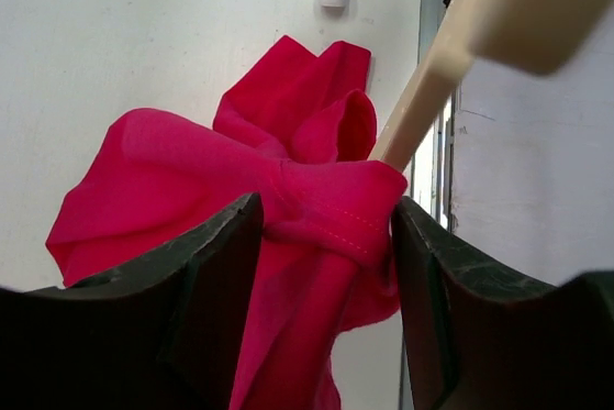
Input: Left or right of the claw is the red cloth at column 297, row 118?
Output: Left.
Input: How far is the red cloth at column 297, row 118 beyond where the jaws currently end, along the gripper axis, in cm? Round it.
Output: 22 centimeters.
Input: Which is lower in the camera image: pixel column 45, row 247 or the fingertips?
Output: Pixel column 45, row 247.
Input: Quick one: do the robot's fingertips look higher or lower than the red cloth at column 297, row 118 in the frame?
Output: Lower.
